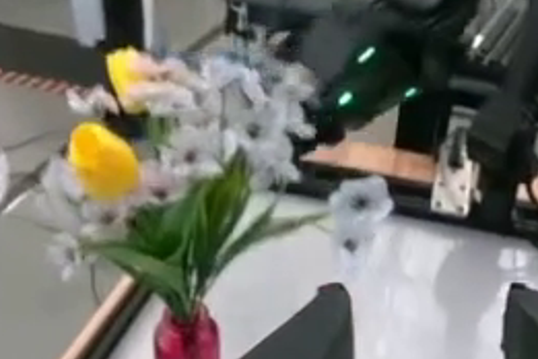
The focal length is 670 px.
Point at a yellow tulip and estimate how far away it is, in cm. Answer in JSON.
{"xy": [102, 157], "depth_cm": 36.5}
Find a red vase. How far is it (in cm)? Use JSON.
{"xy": [184, 337], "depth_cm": 52.5}
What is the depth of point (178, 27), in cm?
376.5
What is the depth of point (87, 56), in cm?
324.3
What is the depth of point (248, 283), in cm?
76.6
